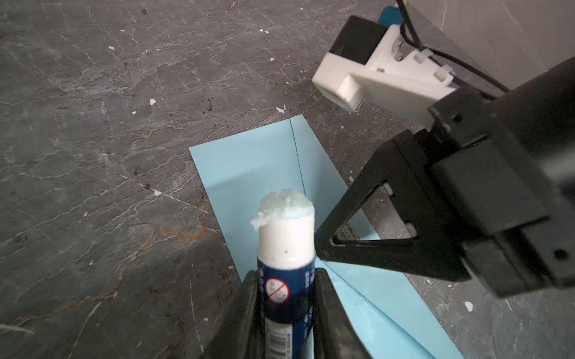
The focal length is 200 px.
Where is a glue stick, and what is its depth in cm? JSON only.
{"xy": [284, 220], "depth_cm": 6.7}
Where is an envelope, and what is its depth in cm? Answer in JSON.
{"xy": [268, 159], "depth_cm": 17.0}
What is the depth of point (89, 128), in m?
0.143
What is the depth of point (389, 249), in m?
0.108
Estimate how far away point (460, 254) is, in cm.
8.6
